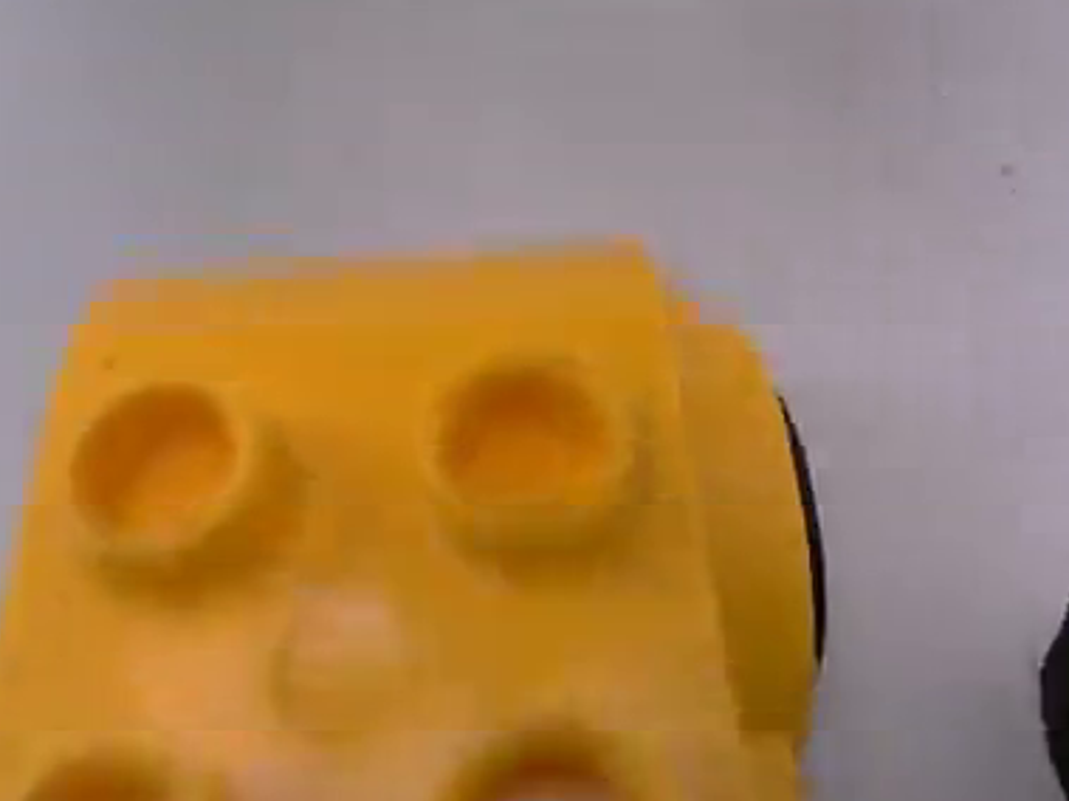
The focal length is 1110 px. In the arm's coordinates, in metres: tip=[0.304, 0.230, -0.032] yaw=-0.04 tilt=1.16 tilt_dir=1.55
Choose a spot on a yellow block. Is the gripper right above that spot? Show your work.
Yellow block: at (410, 602)
Spot straight below the gripper: (530, 652)
Gap right in the image ≈ -0.006 m
Gap up in the image ≈ -0.010 m (measured in the arm's xy plane; from this camera angle, the point appears above the landing spot)
Image right, in the arm's axes = (cos(yaw), sin(yaw)) = (cos(-0.04), sin(-0.04)) = (0.999, -0.040)
Image up, in the arm's axes = (-sin(yaw), cos(yaw)) = (0.040, 0.999)
Move = gap right × image right + gap up × image up = -0.006 × (0.999, -0.040) + (-0.010) × (0.040, 0.999) = (-0.006, -0.010) m
New position = tip + move = (0.304, 0.230) + (-0.006, -0.010) = (0.298, 0.220) m
Distance to move = √((-0.006)² + (-0.010)²) = 0.012 m
Lined up (within 0.02 m)? 0.012 < 0.02, so yes
